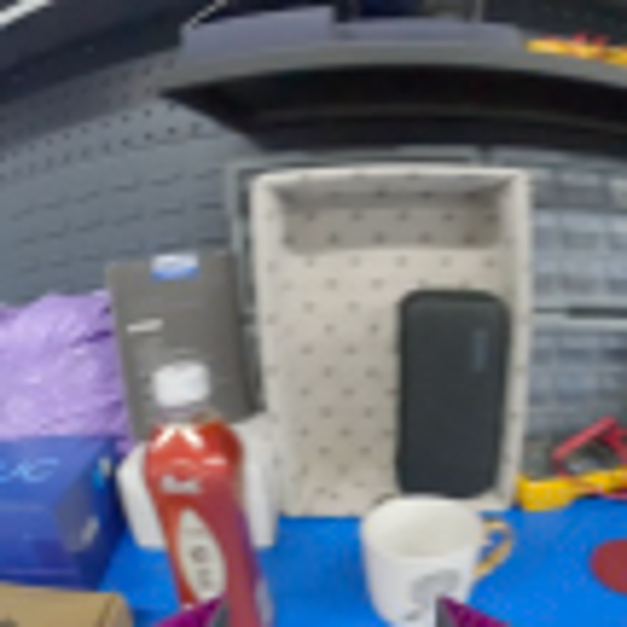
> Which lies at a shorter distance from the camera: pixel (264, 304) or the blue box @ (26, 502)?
blue box @ (26, 502)
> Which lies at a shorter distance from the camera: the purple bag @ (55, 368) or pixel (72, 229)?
purple bag @ (55, 368)
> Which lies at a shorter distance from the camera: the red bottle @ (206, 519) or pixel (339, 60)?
red bottle @ (206, 519)
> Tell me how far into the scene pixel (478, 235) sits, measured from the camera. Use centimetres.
51.9
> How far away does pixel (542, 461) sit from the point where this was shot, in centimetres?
50.2
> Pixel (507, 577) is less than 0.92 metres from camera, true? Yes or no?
yes
